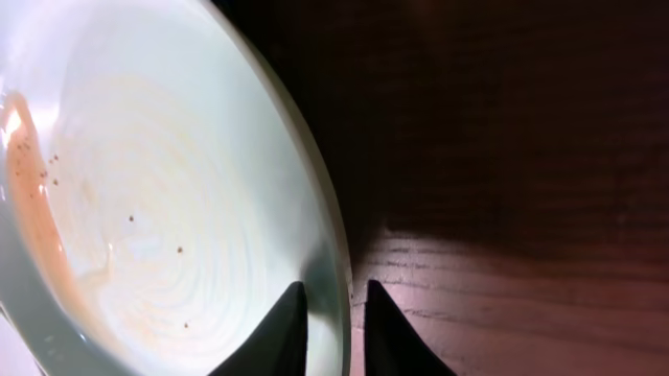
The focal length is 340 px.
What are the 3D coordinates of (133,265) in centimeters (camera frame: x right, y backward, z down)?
(-8.1, -13.8, 3.3)

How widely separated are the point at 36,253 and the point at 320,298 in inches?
5.63

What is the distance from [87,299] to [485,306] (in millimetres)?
167

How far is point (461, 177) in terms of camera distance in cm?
10.1

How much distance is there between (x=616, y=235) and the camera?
0.093m

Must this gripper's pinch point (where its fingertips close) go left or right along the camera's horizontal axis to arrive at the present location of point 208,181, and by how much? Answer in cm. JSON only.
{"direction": "left", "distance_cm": 4.1}

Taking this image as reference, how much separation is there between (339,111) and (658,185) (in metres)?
0.088

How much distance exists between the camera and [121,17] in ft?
0.354

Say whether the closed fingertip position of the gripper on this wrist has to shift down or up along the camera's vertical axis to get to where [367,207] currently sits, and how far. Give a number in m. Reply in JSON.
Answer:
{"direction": "up", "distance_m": 0.028}

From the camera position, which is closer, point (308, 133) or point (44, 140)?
point (308, 133)

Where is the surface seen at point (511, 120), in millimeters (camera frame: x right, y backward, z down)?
(50, -94, -18)

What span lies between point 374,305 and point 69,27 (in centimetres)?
13.7

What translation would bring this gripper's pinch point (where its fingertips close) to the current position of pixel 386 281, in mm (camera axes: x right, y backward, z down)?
(19, -23, -2)

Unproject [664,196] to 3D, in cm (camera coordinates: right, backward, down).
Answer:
(8.7, -8.8, 0.3)

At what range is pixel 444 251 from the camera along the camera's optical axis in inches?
4.29

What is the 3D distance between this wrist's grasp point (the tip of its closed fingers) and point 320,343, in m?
0.017

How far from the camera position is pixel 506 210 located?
10.0 centimetres

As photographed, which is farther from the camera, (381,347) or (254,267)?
(254,267)

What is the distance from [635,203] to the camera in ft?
0.295

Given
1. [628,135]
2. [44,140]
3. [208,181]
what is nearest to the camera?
[628,135]

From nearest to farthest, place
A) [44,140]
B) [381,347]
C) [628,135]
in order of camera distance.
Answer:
[381,347] < [628,135] < [44,140]

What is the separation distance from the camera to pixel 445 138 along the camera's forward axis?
0.100 metres

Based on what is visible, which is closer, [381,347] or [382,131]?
[381,347]

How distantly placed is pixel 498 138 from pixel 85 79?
142 mm

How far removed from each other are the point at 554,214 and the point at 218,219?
105mm

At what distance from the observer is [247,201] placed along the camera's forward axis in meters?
0.111

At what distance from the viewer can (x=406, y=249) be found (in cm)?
11.3
